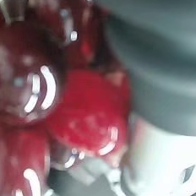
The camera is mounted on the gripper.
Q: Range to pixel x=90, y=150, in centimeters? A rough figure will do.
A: Roughly 9 cm.
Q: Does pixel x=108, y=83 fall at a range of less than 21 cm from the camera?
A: Yep.
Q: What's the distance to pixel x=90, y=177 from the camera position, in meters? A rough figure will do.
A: The camera is 0.14 m from pixel x=90, y=177.
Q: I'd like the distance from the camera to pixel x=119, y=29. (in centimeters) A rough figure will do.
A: Depth: 7 cm.
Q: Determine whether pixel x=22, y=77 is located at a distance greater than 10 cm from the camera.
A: Nope.
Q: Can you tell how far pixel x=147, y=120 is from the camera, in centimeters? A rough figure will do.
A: It's roughly 8 cm from the lens.
